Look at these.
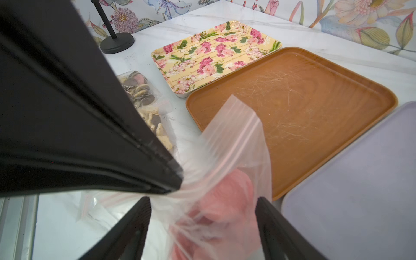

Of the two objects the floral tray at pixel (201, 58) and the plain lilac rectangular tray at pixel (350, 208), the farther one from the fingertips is the floral tray.
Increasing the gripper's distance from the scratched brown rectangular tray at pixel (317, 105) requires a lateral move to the left.
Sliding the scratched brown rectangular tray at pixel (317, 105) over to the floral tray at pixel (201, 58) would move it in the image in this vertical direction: up.
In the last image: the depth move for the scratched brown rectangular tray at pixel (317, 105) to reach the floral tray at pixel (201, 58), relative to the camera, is farther
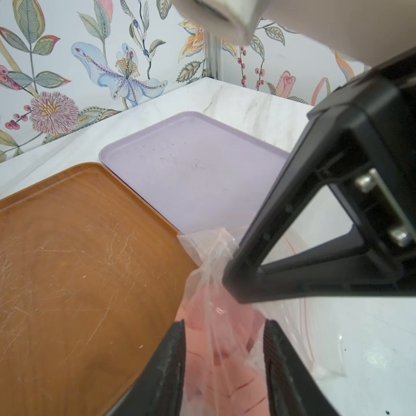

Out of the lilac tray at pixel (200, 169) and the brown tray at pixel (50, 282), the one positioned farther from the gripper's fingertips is the lilac tray.
